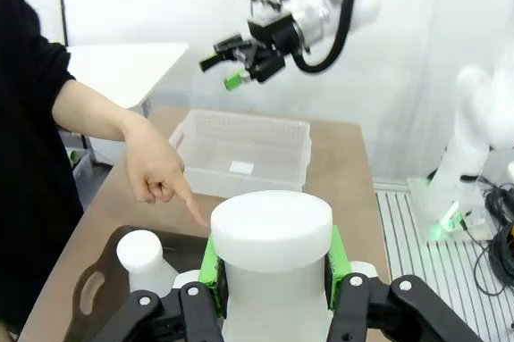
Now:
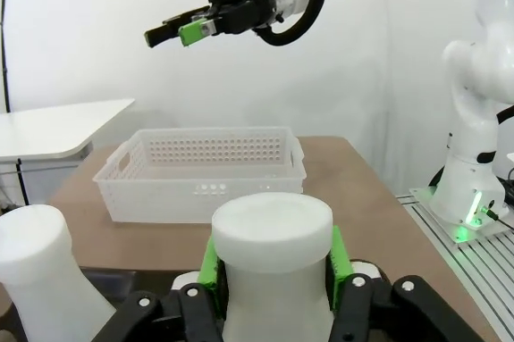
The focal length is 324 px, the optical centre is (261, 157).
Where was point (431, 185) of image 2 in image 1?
[428, 178]
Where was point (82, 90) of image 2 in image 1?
[139, 31]
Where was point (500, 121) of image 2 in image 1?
[491, 149]
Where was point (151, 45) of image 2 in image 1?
[203, 70]
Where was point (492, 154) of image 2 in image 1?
[475, 177]
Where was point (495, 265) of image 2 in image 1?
[451, 266]
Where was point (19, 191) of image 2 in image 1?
hidden
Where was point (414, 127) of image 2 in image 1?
[441, 107]
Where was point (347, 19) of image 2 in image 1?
out of view
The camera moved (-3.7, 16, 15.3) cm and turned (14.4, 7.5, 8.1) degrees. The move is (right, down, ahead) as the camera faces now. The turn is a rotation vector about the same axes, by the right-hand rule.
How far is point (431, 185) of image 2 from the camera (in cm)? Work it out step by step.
In image 1: (428, 178)
Lens distortion: too large to triangulate
Depth by eye ≈ 77.5 cm
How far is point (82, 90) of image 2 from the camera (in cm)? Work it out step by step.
In image 1: (139, 31)
Lens distortion: too large to triangulate
Depth by eye ≈ 136.0 cm
